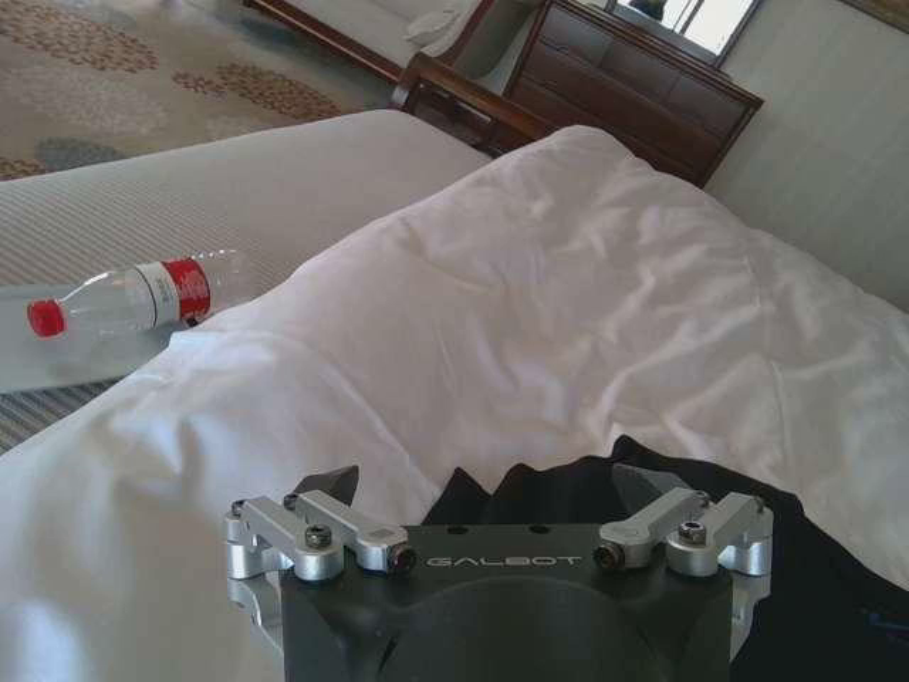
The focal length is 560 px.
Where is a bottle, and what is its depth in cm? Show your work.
Location: (152, 294)
Edge pixels: (29, 318), (251, 277)
Size in the image = √((251 − 29)² + (318 − 277)²) = 226 px
True size ≈ 21.3 cm
Distance = focal length × true size / size in the image = 560 × 21.3 / 226 = 52.8 cm
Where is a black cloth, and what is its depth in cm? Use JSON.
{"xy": [831, 621], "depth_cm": 35.3}
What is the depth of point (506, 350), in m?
0.485
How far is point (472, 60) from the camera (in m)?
2.819
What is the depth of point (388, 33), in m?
2.822
